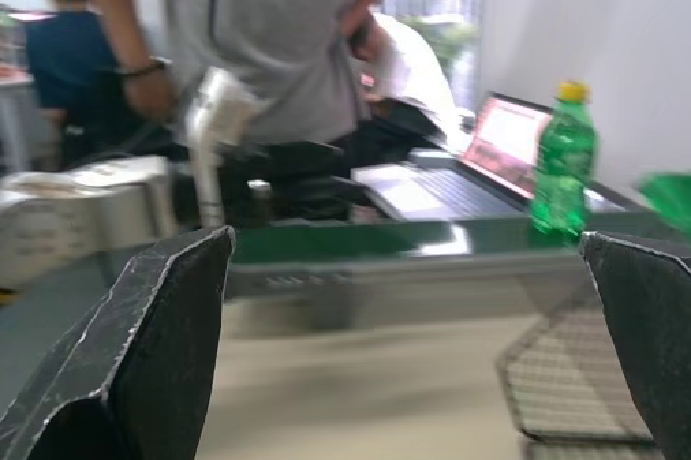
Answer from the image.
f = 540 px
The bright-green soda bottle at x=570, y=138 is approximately 50 mm in width.
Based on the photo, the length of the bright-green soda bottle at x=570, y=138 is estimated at 143 mm.
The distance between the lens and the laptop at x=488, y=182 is 1273 mm.
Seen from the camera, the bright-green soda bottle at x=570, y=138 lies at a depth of 493 mm.
